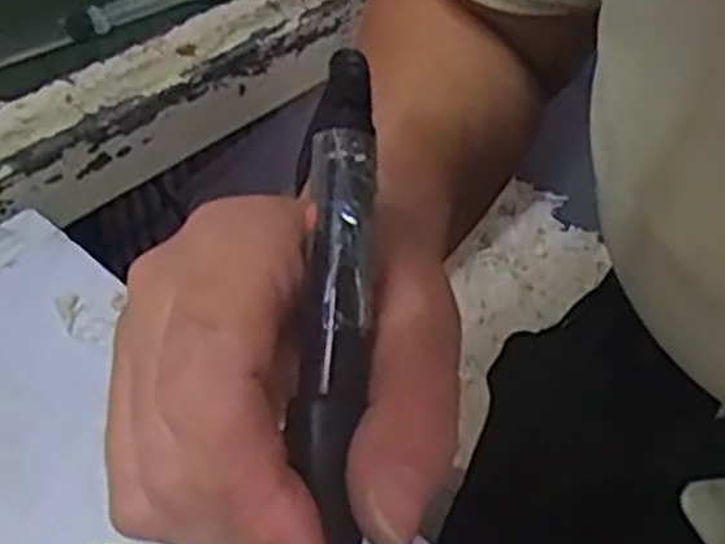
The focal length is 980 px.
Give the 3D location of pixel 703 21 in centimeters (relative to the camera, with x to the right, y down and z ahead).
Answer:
(8.9, -6.5, 25.2)

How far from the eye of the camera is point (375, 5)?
0.414m

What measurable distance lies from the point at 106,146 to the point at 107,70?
46 mm

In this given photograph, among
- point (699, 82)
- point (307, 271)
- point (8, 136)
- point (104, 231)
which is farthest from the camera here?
point (104, 231)

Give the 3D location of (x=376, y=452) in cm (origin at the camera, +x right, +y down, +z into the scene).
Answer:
(0.3, 3.5, 19.3)

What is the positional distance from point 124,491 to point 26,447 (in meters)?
0.137

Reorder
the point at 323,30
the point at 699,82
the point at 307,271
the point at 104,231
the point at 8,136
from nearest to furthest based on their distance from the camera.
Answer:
the point at 307,271
the point at 699,82
the point at 8,136
the point at 104,231
the point at 323,30

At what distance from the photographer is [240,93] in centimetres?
50.7

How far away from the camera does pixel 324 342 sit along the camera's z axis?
210mm

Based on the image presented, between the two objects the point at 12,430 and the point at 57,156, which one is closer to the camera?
the point at 12,430

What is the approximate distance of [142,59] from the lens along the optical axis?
485 millimetres

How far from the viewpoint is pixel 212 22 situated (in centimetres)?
51.1

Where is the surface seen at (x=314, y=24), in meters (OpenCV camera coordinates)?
(-0.026, -0.135, 0.526)

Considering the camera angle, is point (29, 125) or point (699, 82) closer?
point (699, 82)

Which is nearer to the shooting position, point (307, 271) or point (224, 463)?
point (224, 463)

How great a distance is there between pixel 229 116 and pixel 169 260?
0.301 meters

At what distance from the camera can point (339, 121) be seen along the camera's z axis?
221 mm

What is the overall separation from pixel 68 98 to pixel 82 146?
2.9cm

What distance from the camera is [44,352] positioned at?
0.368 metres

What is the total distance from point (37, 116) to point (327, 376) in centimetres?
29.7

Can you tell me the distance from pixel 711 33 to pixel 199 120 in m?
0.300

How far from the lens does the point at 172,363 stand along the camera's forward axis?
18.9cm

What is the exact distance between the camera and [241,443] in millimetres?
182
